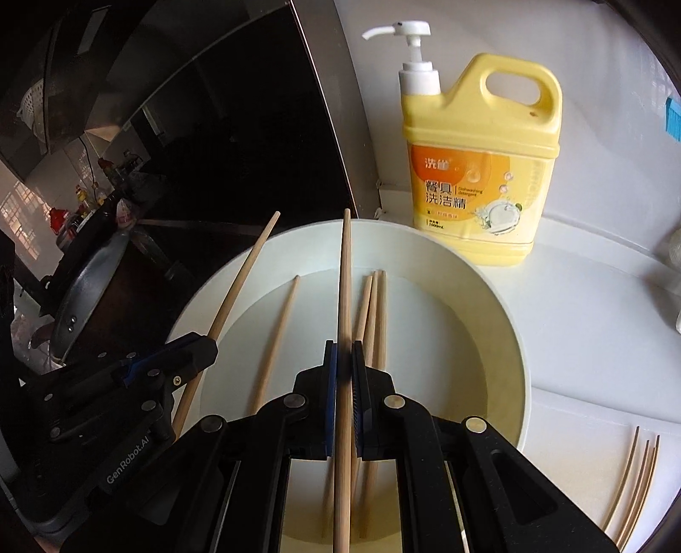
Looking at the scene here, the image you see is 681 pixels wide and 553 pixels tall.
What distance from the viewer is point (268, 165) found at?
0.931 ft

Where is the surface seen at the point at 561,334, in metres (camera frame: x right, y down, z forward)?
(0.220, 0.045, 0.193)

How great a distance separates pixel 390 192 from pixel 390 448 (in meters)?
0.325

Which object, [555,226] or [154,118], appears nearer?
[555,226]

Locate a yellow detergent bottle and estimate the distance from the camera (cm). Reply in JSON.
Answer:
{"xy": [476, 169], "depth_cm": 17.7}

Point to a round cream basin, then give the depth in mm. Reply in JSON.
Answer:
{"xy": [502, 323], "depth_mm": 152}

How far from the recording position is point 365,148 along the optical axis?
0.920ft

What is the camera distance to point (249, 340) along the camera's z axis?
252 millimetres

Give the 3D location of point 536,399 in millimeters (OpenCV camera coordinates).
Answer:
(163, 92, 161)

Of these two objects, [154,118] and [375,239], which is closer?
[375,239]

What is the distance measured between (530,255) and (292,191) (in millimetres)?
306

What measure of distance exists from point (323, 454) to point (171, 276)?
348 millimetres

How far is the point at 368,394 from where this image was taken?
0.275 feet

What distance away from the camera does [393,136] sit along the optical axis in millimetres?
274

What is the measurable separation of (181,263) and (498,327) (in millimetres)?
389

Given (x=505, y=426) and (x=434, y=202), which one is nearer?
(x=505, y=426)

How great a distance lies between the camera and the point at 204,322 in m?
0.239

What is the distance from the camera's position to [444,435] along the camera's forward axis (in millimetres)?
67

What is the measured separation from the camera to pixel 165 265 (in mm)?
318
